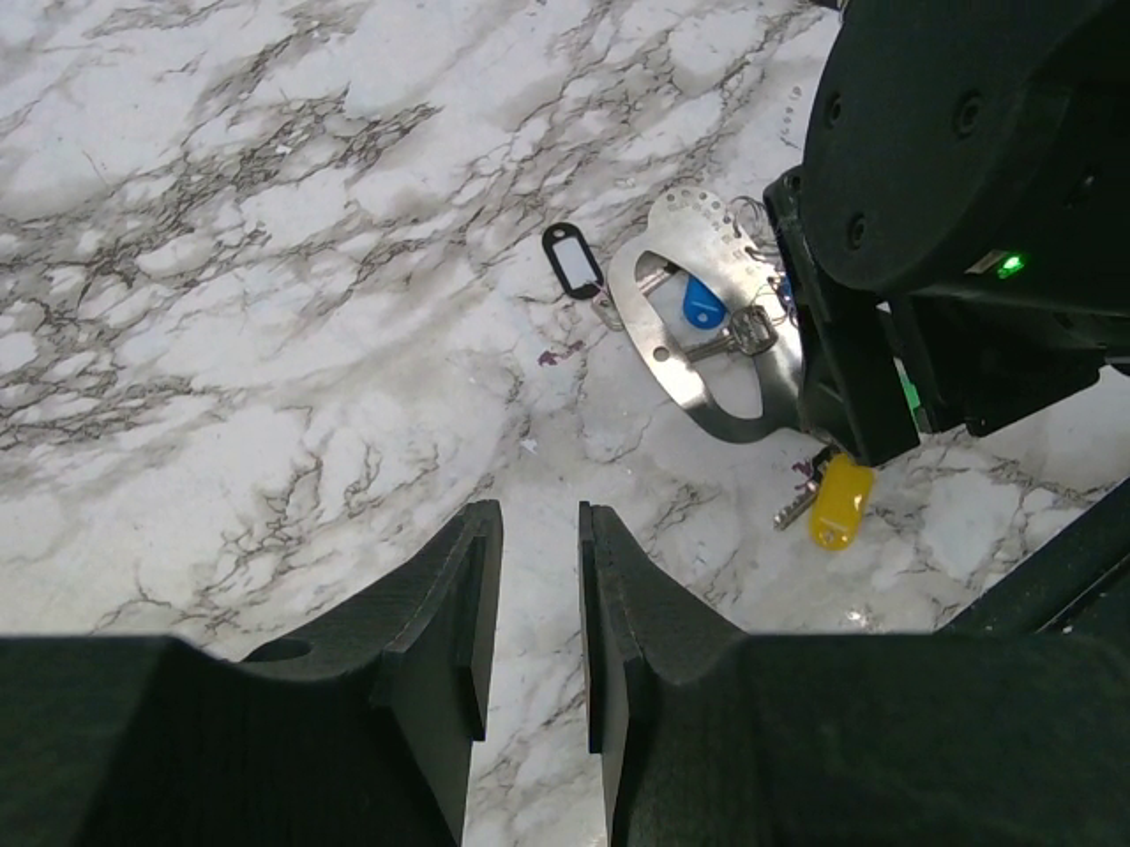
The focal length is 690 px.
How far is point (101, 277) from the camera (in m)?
0.357
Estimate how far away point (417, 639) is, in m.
0.078
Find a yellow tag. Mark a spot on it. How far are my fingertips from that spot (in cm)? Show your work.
Where the fingertips would meet: pixel (539, 520), depth ≈ 14.9 cm
Yellow tag: pixel (844, 489), depth ≈ 32.1 cm
Forward = object depth - fingertip depth = 32.1 - 14.9 = 17.2 cm
Right of the fingertips ≈ 13.4 cm
Down from the fingertips ≈ 0.8 cm
Distance = sqrt(forward^2 + right^2 + down^2) = sqrt(17.2^2 + 13.4^2 + 0.8^2) = 21.8 cm
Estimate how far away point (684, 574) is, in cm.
31.6
